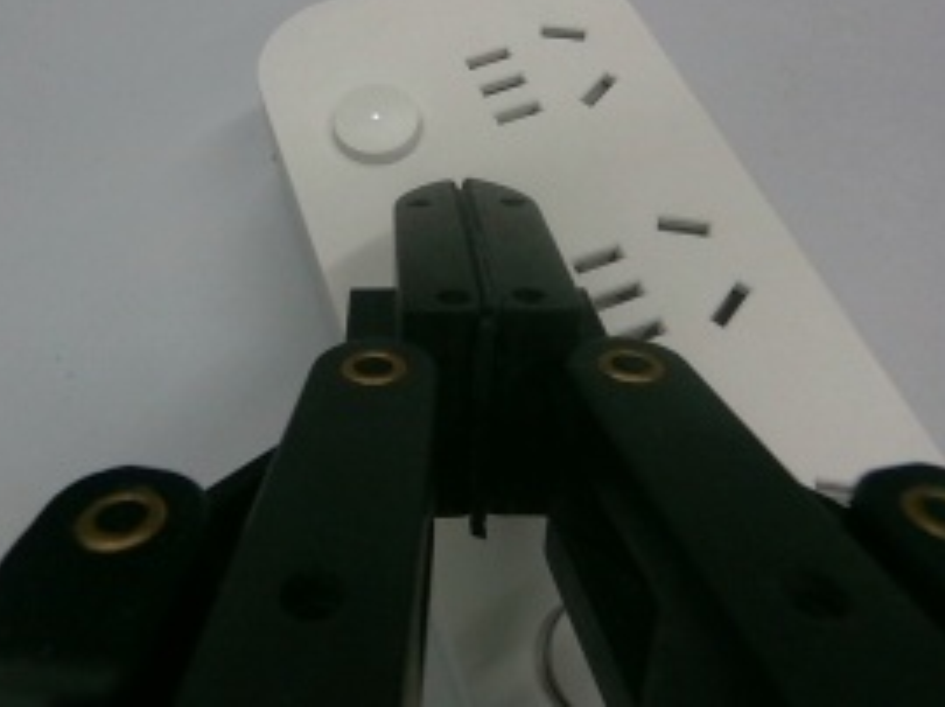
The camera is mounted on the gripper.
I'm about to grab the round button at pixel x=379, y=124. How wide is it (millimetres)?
Approximately 14 millimetres

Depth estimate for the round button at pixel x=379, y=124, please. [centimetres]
Approximately 12.6 centimetres

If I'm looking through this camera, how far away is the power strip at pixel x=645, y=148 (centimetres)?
Approximately 12.2 centimetres

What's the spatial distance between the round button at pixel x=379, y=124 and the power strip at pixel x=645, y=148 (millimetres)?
Approximately 43 millimetres

